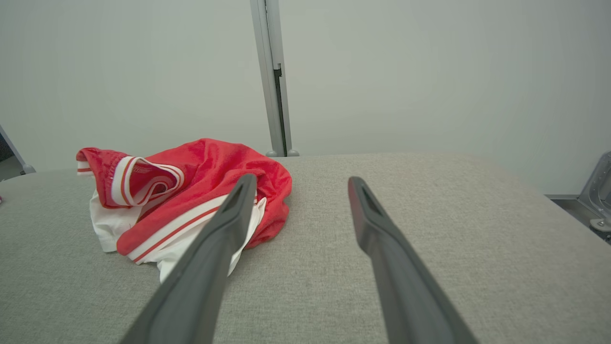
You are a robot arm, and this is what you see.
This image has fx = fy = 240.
<question>Camera distance of pixel x=329, y=49? Measure in mm. Answer in JSON.</question>
<answer>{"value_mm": 606}</answer>
<question>If I'm looking through this camera, how far away is pixel x=202, y=70? Measure in mm. Answer in JSON.</question>
<answer>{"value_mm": 652}</answer>
<question>pixel x=550, y=315 or pixel x=268, y=68 nearer to camera
Answer in JSON.</question>
<answer>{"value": "pixel x=550, y=315"}</answer>
<question>Please compute the straight-line distance between pixel x=90, y=323 and pixel x=550, y=315. Measure in mm. Answer in JSON.</question>
<answer>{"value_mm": 385}</answer>
